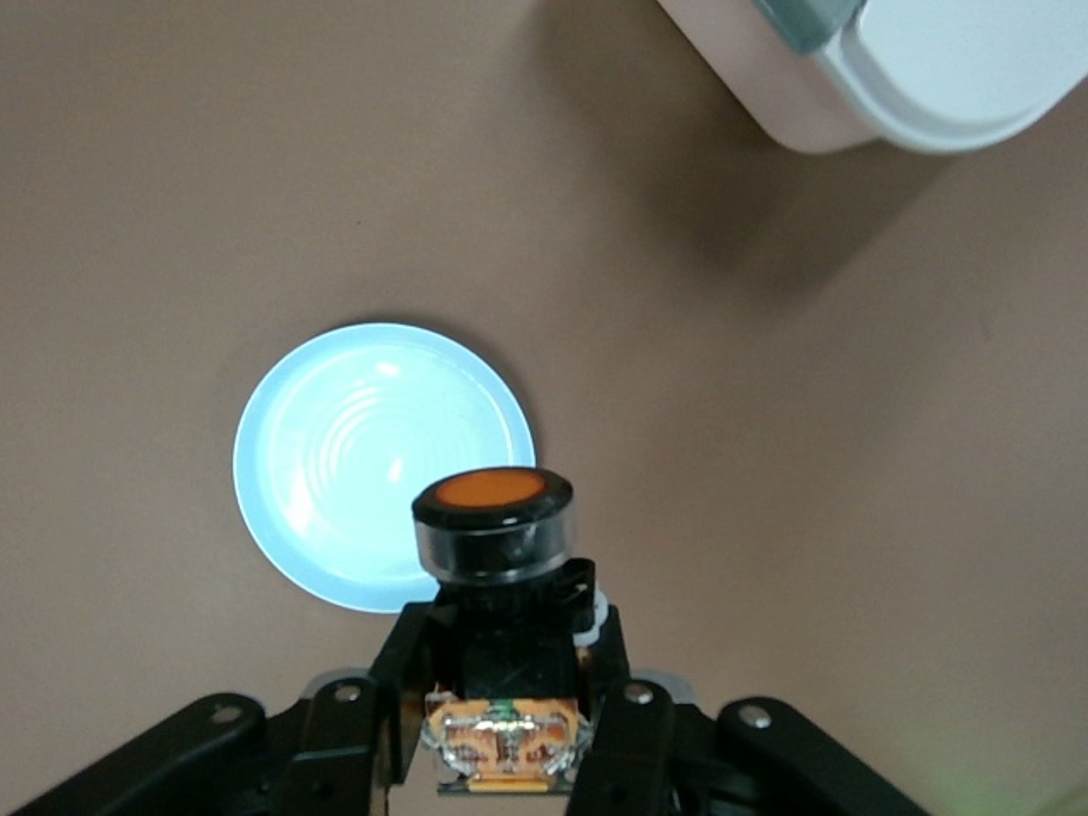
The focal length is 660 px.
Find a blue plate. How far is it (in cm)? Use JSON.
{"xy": [371, 412], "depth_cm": 41.4}
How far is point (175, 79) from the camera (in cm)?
37.6
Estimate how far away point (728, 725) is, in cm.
10.9
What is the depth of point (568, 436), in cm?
43.5
